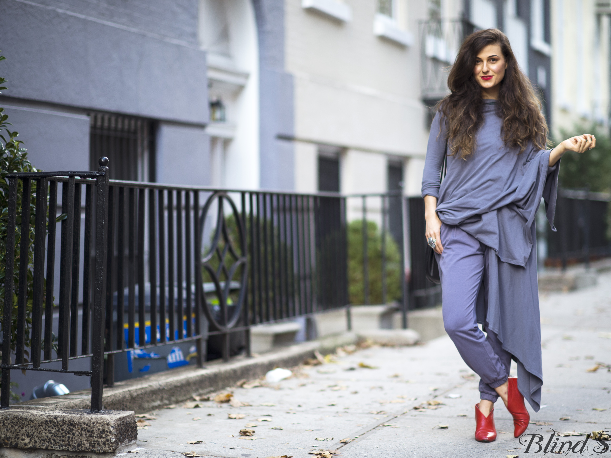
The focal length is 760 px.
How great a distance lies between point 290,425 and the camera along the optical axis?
4055mm

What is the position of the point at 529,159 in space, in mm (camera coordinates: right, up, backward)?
(1107, 345, -3756)

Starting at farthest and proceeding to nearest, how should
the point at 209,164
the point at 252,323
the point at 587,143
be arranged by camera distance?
the point at 209,164, the point at 252,323, the point at 587,143

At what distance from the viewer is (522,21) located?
15.8 metres

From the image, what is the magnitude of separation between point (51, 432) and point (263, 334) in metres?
3.23

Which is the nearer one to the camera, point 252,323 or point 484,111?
point 484,111

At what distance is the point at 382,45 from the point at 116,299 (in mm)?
7008

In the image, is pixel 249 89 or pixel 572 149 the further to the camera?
pixel 249 89

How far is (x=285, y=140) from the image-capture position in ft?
28.3

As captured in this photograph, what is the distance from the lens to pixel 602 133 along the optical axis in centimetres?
2005

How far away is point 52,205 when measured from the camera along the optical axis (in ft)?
12.0

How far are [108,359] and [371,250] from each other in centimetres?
429

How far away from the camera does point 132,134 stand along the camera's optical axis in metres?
6.73

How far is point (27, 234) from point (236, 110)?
5231 millimetres

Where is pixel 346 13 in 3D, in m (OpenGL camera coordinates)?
(0.52, 2.71, -9.57)

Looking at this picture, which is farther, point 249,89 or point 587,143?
point 249,89

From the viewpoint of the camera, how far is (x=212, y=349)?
562cm

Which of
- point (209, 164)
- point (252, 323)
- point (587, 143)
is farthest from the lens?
point (209, 164)

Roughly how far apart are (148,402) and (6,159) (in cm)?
159

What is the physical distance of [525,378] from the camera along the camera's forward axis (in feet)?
12.0

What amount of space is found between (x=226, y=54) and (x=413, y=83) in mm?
3972

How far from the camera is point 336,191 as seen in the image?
1003 centimetres

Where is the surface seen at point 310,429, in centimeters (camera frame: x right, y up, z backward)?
(2, -105, -396)
